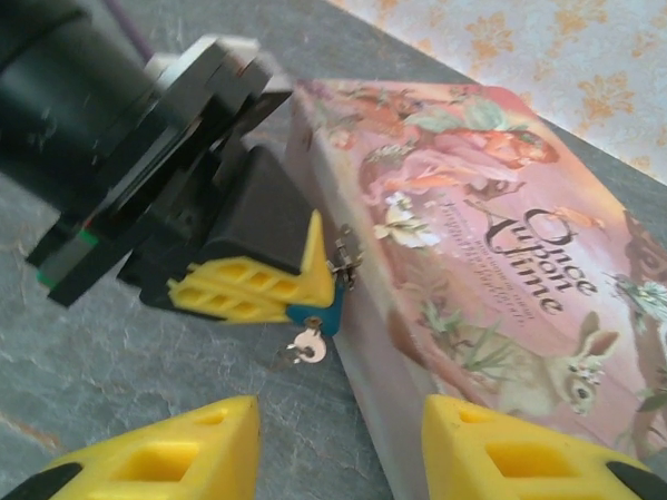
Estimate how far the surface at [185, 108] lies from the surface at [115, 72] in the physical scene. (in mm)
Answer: 36
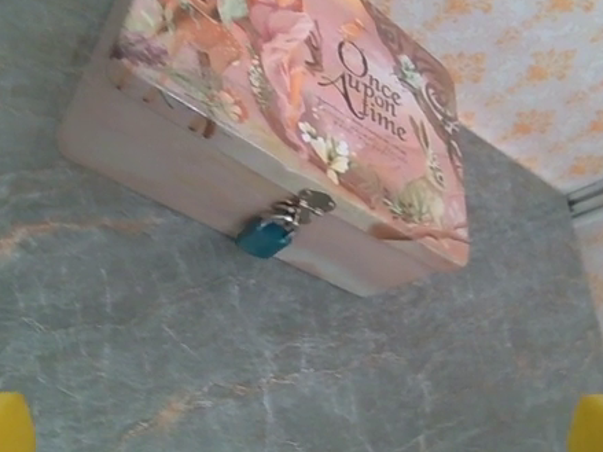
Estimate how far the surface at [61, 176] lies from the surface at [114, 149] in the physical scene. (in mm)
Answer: 35
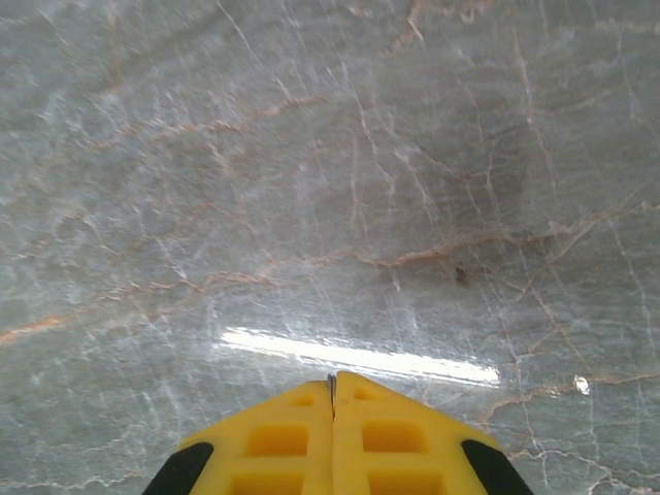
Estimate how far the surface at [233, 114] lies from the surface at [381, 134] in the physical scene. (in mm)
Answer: 51
